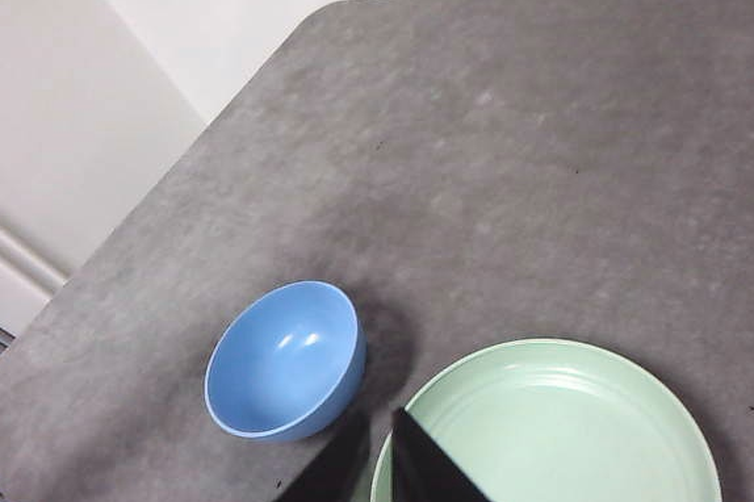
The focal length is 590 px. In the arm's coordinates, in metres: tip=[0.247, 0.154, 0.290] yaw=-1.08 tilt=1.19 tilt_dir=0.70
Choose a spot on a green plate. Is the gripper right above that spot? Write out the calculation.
Green plate: at (565, 461)
Going straight down, the gripper lands: below the image
Gap right in the image ≈ 0.000 m
Gap up in the image ≈ 0.112 m
Image right, in the arm's axes = (cos(yaw), sin(yaw)) = (cos(-1.08), sin(-1.08)) = (0.471, -0.882)
Image up, in the arm's axes = (-sin(yaw), cos(yaw)) = (0.882, 0.471)
Move = gap right × image right + gap up × image up = 0.000 × (0.471, -0.882) + 0.112 × (0.882, 0.471) = (0.099, 0.053) m
Target = tip + move = (0.247, 0.154) + (0.099, 0.053) = (0.346, 0.207) m
Length of the move = √(0.099² + 0.053²) = 0.112 m
Lined up (within 0.02 m)? 0.112 ≥ 0.02, so no
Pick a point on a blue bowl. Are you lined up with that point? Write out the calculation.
Blue bowl: at (285, 358)
Going straight down, the gripper lands: below the image
Gap right in the image ≈ -0.209 m
Gap up in the image ≈ 0.249 m
Image right, in the arm's axes = (cos(yaw), sin(yaw)) = (cos(-1.08), sin(-1.08)) = (0.471, -0.882)
Image up, in the arm's axes = (-sin(yaw), cos(yaw)) = (0.882, 0.471)
Move = gap right × image right + gap up × image up = -0.209 × (0.471, -0.882) + 0.249 × (0.882, 0.471) = (0.121, 0.302) m
Target = tip + move = (0.247, 0.154) + (0.121, 0.302) = (0.368, 0.456) m
Length of the move = √(0.121² + 0.302²) = 0.325 m
Lined up (within 0.02 m)? 0.325 ≥ 0.02, so no
